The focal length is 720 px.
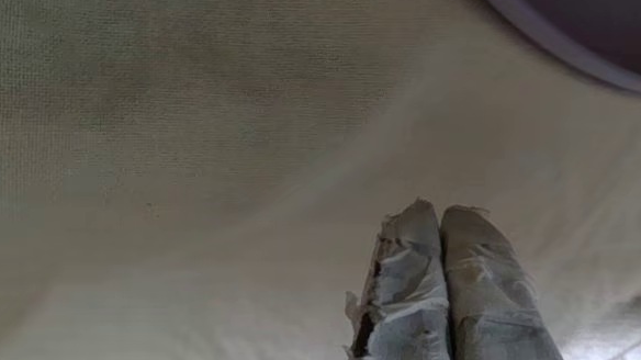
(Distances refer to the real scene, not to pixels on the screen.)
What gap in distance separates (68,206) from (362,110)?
8.9cm

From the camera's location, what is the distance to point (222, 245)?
227mm

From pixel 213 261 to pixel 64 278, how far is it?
0.144ft

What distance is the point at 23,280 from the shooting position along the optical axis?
8.24 inches

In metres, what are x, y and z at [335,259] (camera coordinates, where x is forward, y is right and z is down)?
(0.247, 0.006, 0.028)

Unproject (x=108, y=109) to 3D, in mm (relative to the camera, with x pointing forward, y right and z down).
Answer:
(201, -56, -18)

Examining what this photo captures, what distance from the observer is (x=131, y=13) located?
7.91 inches

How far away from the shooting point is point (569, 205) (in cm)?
26.6

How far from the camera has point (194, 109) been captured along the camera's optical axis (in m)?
0.210

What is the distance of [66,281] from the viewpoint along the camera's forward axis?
21.4cm

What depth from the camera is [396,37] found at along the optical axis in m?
0.217

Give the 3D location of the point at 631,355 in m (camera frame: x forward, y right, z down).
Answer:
(0.830, 0.383, 0.213)

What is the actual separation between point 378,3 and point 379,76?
2.1 cm

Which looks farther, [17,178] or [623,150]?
[623,150]

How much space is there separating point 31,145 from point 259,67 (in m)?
0.065

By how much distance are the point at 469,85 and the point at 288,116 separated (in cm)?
5.7

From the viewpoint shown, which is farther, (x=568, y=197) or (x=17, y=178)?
(x=568, y=197)

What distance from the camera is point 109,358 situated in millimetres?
235

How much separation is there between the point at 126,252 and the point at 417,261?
0.130 metres

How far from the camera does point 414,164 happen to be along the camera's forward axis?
0.774ft
